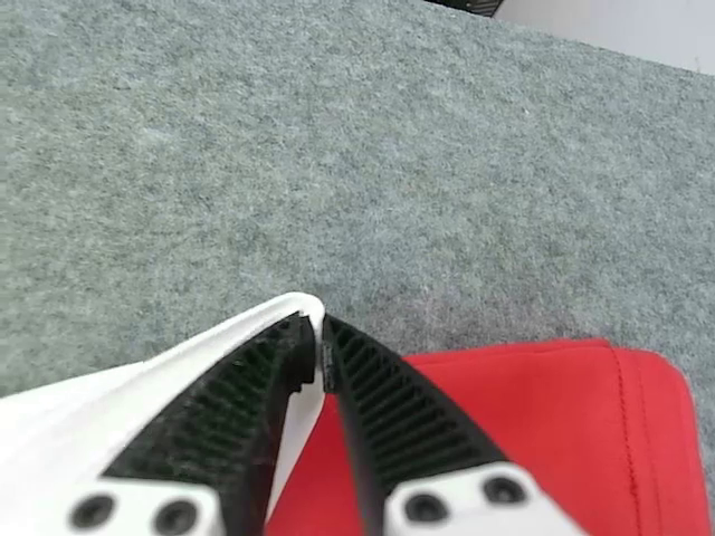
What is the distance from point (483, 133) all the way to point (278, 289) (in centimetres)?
12.5

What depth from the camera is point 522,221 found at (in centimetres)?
22.8

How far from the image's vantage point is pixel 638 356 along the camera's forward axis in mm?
176

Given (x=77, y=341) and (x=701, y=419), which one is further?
(x=701, y=419)

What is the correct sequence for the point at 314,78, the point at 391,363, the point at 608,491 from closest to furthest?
the point at 391,363 < the point at 608,491 < the point at 314,78

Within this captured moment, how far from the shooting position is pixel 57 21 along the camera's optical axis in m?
0.206

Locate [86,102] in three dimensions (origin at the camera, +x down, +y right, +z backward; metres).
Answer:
(-0.061, -0.102, -0.196)

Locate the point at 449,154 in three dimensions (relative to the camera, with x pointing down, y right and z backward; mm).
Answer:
(-48, 45, -230)

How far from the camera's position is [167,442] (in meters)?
0.089

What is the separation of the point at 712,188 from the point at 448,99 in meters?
0.152

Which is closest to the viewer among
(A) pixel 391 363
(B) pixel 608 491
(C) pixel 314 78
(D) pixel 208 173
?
(A) pixel 391 363

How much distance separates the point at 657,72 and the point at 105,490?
33.5 centimetres

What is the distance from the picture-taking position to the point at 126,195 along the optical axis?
0.610 feet

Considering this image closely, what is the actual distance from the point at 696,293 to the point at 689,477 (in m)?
0.110

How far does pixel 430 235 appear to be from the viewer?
8.36 inches

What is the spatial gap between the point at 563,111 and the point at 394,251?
0.128 meters

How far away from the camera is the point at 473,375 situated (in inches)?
6.79

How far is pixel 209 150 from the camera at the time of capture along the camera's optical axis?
0.201 m

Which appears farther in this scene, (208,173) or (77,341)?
(208,173)

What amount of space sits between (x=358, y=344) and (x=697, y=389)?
0.176 meters

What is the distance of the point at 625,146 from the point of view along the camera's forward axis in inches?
10.35

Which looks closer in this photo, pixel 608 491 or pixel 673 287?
pixel 608 491

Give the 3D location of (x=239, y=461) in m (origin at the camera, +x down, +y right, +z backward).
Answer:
(0.034, -0.019, -0.086)
